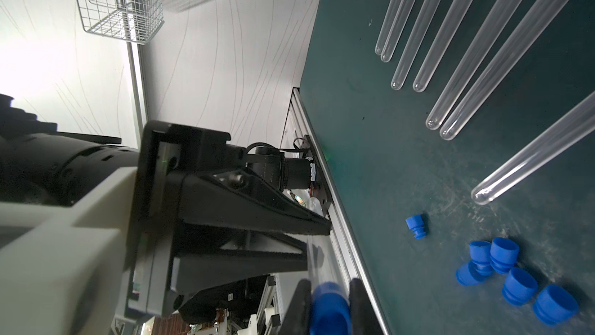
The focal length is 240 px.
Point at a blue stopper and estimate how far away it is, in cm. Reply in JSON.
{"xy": [331, 324], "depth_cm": 7.7}
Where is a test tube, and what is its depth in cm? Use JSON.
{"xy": [547, 9], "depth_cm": 16.3}
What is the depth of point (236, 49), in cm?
61.3
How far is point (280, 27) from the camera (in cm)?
60.8
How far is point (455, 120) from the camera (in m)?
0.221
